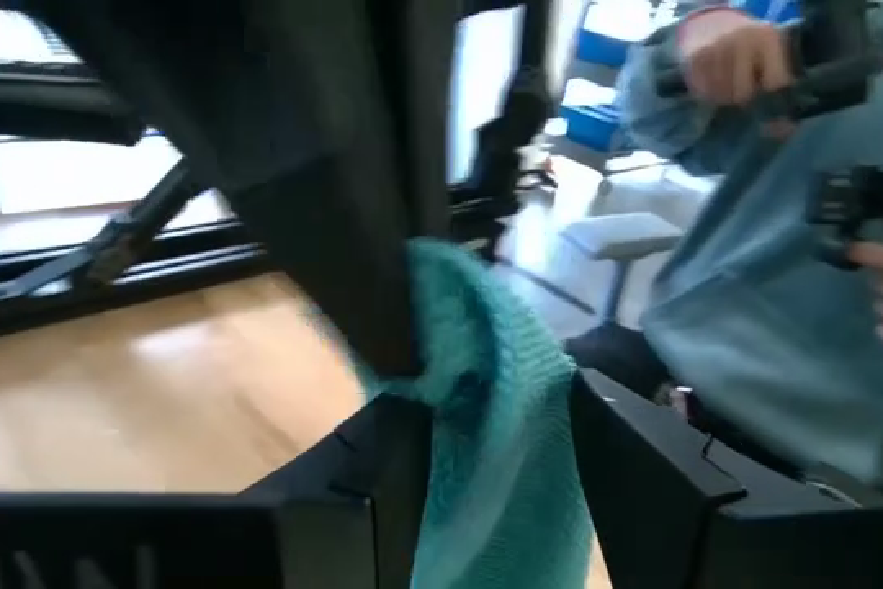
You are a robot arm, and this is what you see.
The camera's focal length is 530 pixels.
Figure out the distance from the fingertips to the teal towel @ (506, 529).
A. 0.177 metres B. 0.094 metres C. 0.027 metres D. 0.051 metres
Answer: C.
